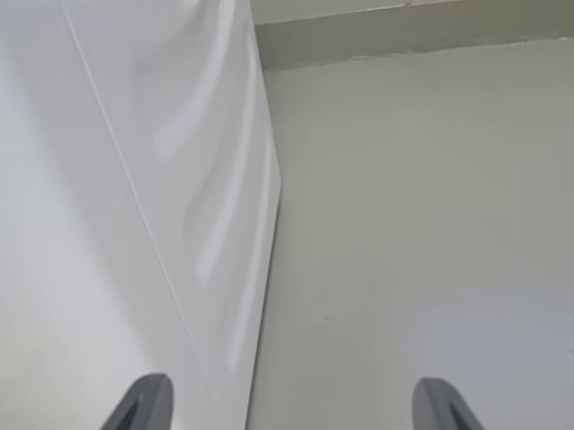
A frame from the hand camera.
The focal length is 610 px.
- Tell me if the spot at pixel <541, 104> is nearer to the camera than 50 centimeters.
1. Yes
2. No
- 2.
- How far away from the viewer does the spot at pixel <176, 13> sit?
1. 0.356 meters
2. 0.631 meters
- 1.
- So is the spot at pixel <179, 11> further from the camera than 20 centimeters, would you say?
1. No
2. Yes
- 2.
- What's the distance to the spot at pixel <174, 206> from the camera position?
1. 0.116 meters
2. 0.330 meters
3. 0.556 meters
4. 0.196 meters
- 2.
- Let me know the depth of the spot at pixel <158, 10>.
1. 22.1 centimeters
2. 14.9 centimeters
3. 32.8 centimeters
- 3.
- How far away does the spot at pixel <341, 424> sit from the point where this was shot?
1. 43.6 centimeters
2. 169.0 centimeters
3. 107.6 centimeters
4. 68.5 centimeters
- 1.
